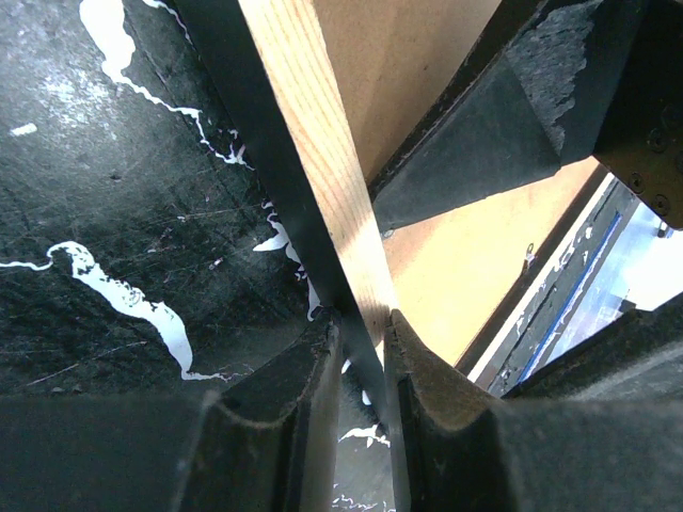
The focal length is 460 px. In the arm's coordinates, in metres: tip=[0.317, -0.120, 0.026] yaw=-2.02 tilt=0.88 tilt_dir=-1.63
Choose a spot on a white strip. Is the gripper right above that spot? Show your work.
White strip: pixel (496, 344)
Going straight down, the gripper lands at: (359, 315)
Offset right in the picture ≈ 0.109 m
Offset up in the picture ≈ -0.086 m
Picture right, in the arm's axes = (cos(yaw), sin(yaw)) = (cos(-2.02), sin(-2.02)) = (-0.434, -0.901)
Picture up, in the arm's axes = (-sin(yaw), cos(yaw)) = (0.901, -0.434)
Move = offset right × picture right + offset up × picture up = 0.109 × (-0.434, -0.901) + (-0.086) × (0.901, -0.434) = (-0.125, -0.061) m
Target = tip + move = (0.317, -0.120) + (-0.125, -0.061) = (0.192, -0.181) m
Length of the move = √((-0.125)² + (-0.061)²) = 0.139 m
Lined up (within 0.02 m)? 0.139 ≥ 0.02, so no
